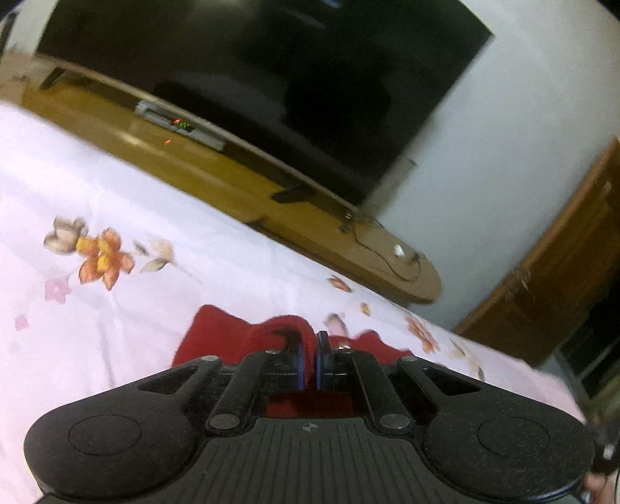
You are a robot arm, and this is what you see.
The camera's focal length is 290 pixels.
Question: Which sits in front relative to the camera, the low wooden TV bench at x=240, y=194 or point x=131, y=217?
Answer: Point x=131, y=217 is the nearer one.

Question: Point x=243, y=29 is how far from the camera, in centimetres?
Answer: Roughly 47.5 cm from the viewpoint.

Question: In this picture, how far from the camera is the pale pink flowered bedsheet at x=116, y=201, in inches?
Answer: Roughly 7.9 in.

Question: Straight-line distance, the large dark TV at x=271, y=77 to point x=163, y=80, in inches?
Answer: 10.4 in or so.

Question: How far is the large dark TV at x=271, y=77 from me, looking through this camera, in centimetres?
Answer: The camera is 55.2 cm from the large dark TV at x=271, y=77.

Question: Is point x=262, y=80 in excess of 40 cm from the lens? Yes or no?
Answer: yes

